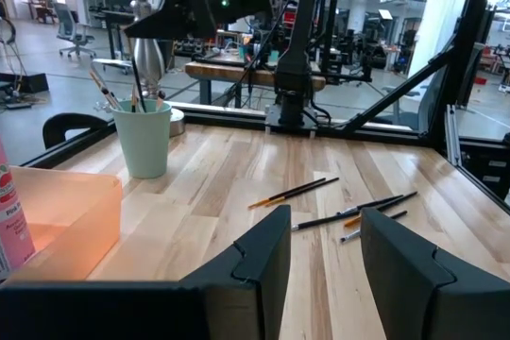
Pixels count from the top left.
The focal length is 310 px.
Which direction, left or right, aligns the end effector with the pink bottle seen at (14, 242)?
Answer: left
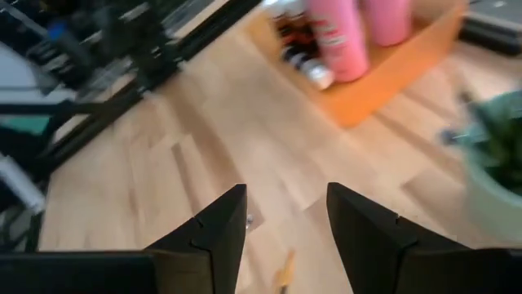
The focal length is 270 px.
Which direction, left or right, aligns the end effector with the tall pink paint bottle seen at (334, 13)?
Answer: right
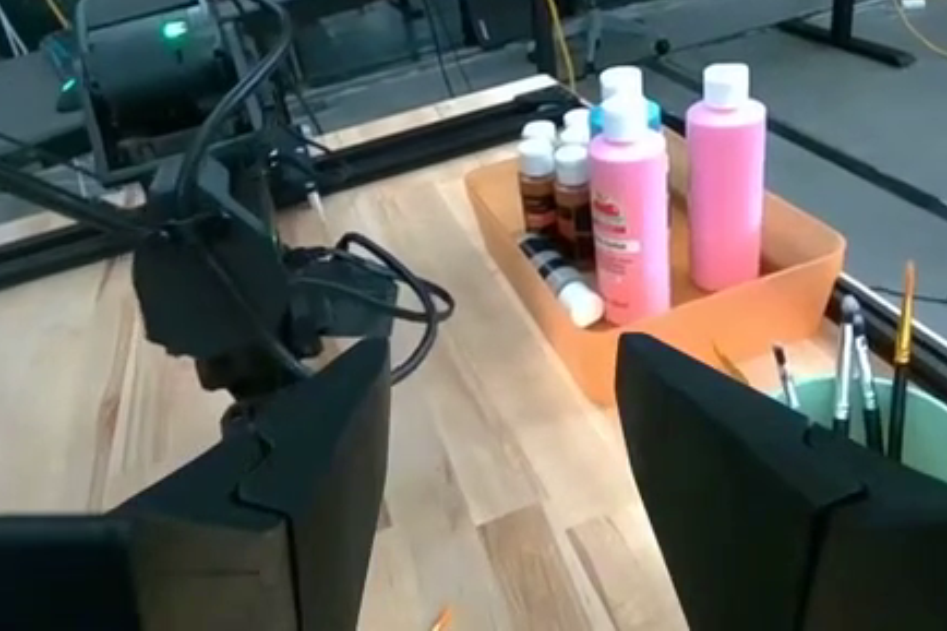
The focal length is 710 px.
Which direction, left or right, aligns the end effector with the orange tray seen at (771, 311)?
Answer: right
